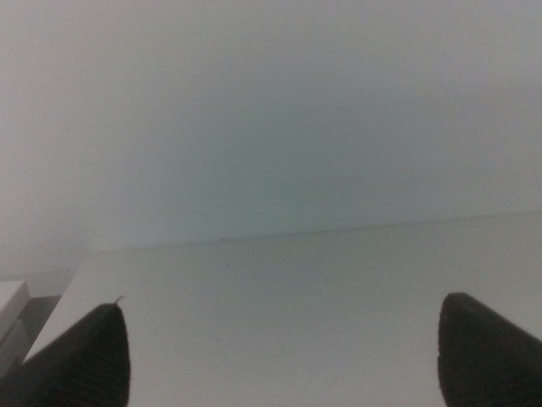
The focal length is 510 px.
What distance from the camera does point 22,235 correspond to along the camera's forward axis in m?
0.647

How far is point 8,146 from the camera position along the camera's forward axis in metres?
0.603

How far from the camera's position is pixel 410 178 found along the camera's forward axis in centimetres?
64.4

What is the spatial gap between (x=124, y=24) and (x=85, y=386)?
53.3cm

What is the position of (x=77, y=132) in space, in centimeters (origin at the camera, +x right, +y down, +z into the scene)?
(-22.6, -8.3, 60.1)

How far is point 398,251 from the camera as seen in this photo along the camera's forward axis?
0.595 m

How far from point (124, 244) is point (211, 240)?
0.366 ft

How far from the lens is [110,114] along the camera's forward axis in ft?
1.951

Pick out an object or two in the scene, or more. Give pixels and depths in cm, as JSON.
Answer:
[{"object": "white table", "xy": [300, 295], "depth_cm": 52.5}]

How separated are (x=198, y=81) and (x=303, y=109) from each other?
0.412 feet

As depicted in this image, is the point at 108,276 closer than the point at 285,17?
No

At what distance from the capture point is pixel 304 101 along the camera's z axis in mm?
600

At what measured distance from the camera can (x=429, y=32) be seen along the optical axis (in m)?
0.579

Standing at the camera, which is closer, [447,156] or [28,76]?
[28,76]

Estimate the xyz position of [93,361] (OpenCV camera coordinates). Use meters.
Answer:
(-0.034, 0.030, 0.097)

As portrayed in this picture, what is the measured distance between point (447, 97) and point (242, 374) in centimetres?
40.1

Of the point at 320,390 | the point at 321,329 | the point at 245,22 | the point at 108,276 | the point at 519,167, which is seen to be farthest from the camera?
the point at 519,167

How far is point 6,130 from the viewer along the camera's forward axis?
0.595 metres
